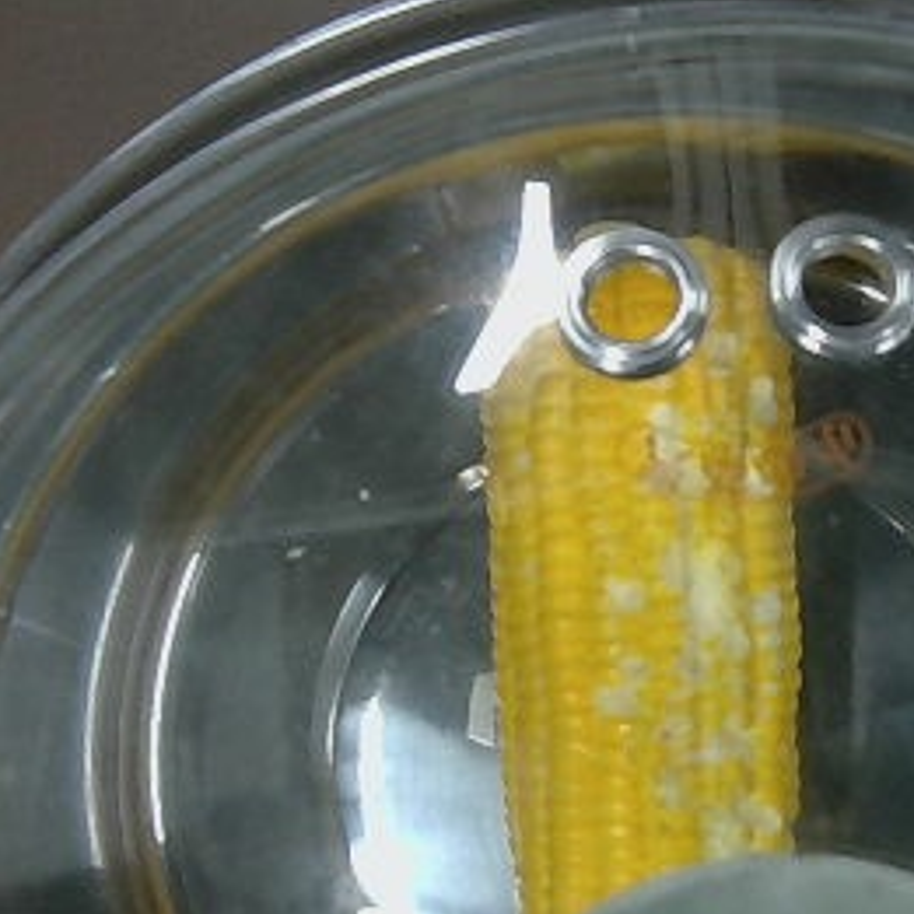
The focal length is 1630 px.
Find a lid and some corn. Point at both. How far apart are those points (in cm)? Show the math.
Lid: pixel (639, 411), depth ≈ 22.2 cm
Corn: pixel (639, 495), depth ≈ 22.6 cm
Difference across the image ≈ 1.1 cm
Depth difference = 22.6 - 22.2 = 0.4 cm
Distance = √(difference across the image² + depth difference²) = √(1.1² + 0.4²) = 1.2 cm
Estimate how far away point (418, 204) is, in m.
0.202
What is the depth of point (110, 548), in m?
0.208
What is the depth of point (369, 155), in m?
0.196
